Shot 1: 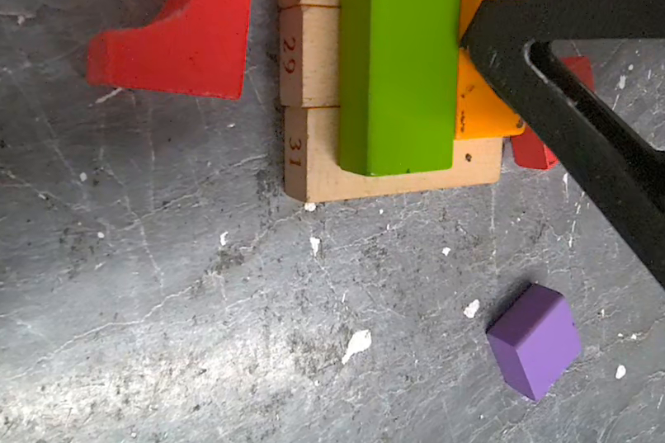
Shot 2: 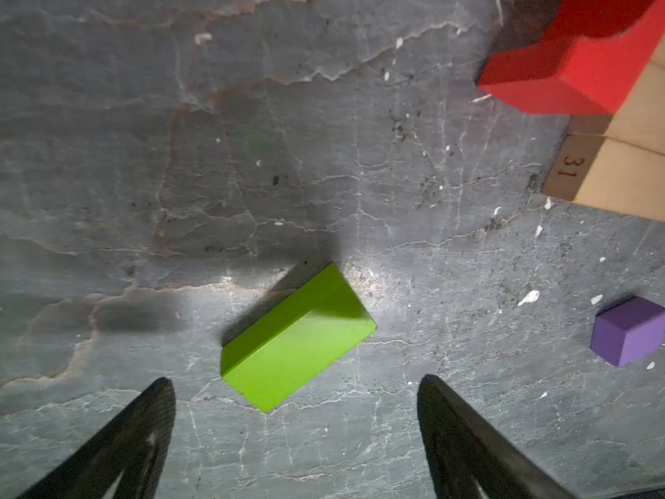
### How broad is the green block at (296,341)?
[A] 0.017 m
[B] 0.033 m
B

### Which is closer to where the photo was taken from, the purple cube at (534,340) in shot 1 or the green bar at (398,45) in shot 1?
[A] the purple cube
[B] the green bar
B

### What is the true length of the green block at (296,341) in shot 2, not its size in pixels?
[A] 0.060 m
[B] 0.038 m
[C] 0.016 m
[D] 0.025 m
A

